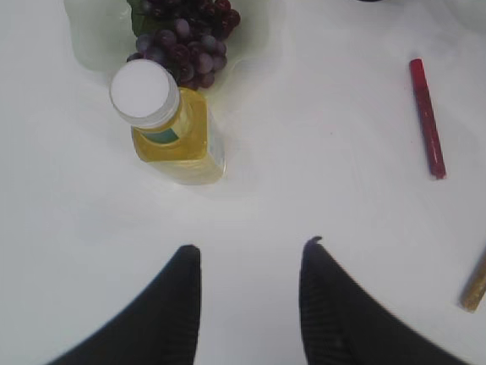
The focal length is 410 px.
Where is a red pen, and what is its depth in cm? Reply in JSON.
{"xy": [427, 118], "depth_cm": 43.2}
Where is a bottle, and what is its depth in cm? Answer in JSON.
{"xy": [167, 124], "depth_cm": 27.4}
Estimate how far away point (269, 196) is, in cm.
43.8
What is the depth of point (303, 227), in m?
0.429
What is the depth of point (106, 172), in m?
0.457
